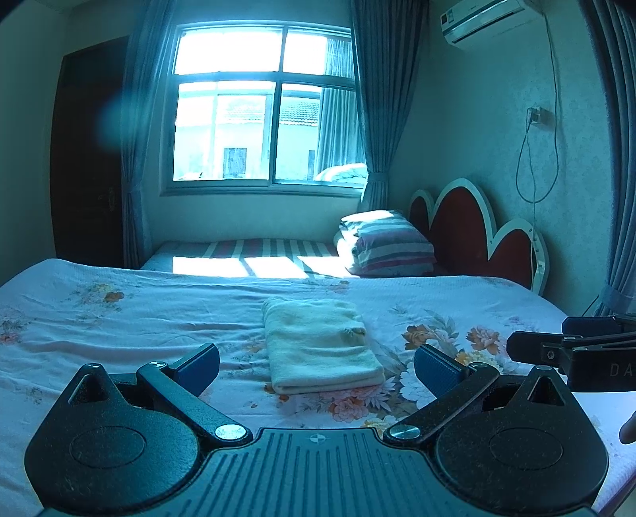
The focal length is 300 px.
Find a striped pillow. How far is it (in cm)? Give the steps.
Location: (387, 246)
Opposite edges: (349, 244), (429, 242)
Apparent size = √((429 − 349)² + (244 − 242)²) = 80 px
Actual size ≈ 49.0 cm
Distance from the camera = focal length × actual size / apparent size = 300 × 49.0 / 80 = 183.8 cm
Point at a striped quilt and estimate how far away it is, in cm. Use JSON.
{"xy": [254, 257], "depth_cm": 193.5}
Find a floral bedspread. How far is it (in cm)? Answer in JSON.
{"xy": [64, 315], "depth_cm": 53.0}
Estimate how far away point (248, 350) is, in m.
0.54
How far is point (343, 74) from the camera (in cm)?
200.8
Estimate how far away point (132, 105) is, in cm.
158.7
